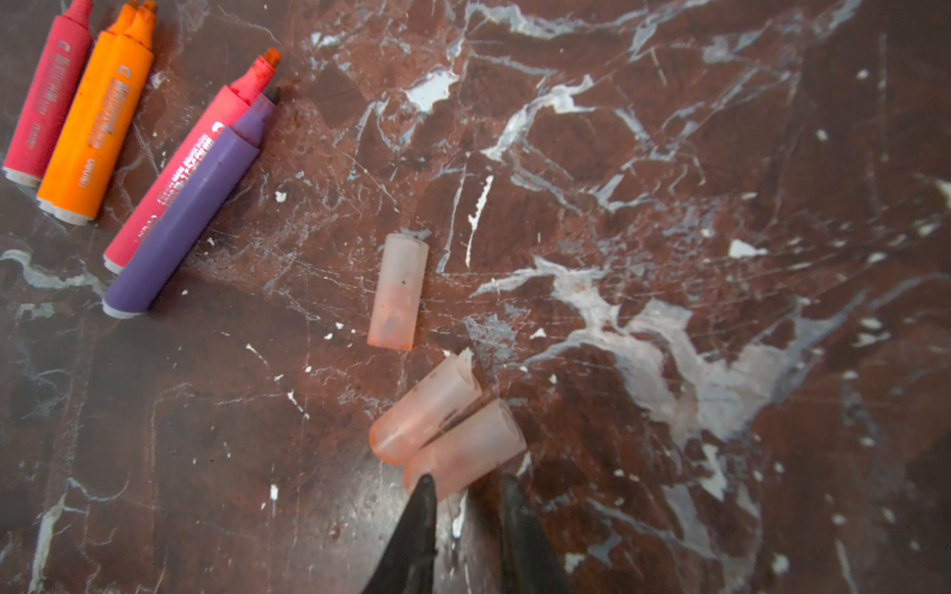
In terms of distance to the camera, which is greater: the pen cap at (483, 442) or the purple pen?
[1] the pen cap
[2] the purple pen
2
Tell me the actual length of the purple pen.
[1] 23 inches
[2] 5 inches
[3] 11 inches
2
